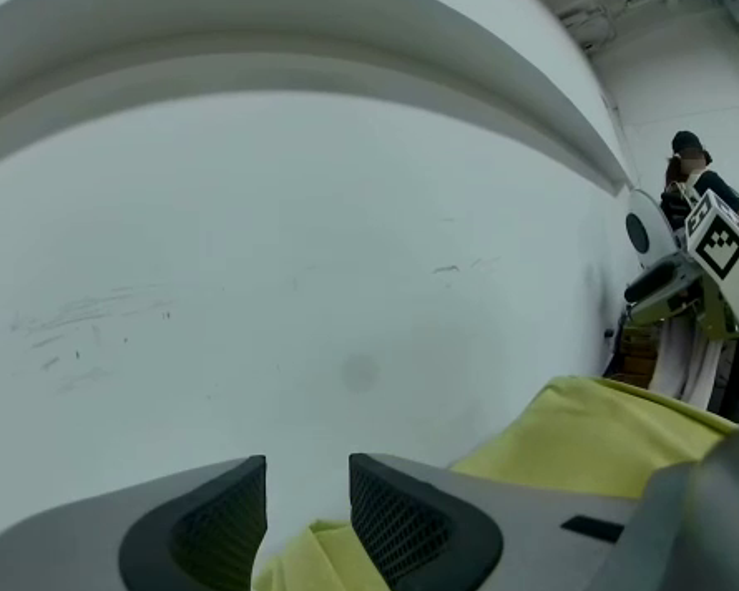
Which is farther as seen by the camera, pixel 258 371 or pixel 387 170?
pixel 387 170

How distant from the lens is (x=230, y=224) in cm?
29.3

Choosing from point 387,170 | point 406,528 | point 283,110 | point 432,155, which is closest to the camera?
point 406,528

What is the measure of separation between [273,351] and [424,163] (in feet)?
1.448

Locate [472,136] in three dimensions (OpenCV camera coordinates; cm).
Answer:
(26.0, -38.4, 57.5)

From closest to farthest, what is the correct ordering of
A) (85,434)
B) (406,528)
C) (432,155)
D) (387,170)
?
(406,528) → (85,434) → (387,170) → (432,155)

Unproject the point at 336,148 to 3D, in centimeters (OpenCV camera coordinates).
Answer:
(-4.3, -23.6, 37.9)

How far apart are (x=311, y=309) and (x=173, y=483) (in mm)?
310

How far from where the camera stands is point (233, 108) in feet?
0.960

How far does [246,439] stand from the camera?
29.2 centimetres

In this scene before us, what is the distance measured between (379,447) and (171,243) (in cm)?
47.3

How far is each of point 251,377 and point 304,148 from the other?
348mm

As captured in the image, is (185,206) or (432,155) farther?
(432,155)

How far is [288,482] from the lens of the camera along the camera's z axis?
1.050 feet

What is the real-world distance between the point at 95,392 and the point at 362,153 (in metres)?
0.540

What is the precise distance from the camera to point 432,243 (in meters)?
0.484

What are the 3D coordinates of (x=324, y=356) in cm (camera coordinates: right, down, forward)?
(-6.5, 9.0, 36.2)

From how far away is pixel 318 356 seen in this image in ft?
1.170

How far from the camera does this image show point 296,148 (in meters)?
0.344

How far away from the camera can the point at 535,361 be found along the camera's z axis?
74.3cm

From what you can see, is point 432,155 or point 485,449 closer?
point 485,449

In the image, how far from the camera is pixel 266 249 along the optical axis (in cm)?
31.9

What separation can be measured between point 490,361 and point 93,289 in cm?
76.7
